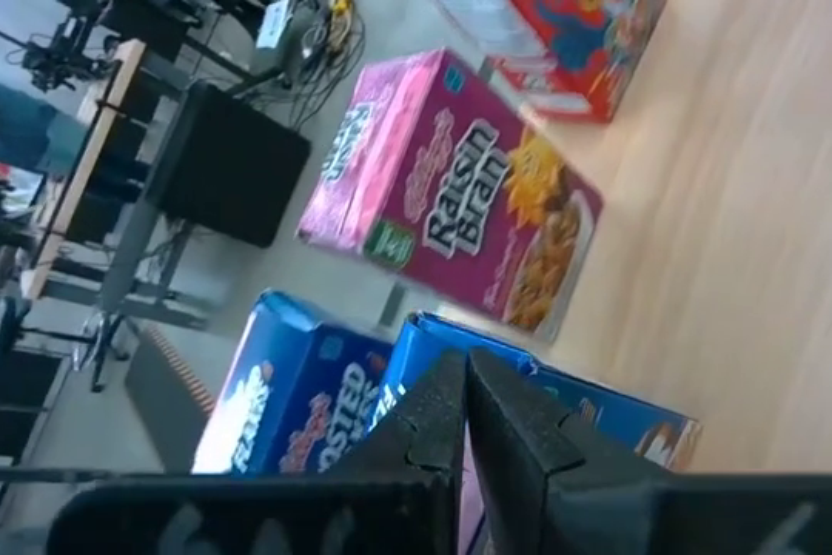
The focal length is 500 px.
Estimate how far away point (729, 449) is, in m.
0.174
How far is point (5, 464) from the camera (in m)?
3.660
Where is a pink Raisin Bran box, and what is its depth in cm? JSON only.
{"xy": [452, 199], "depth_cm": 17.0}
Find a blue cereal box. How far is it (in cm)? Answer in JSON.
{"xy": [290, 415], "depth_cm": 15.4}
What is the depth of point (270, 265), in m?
2.323
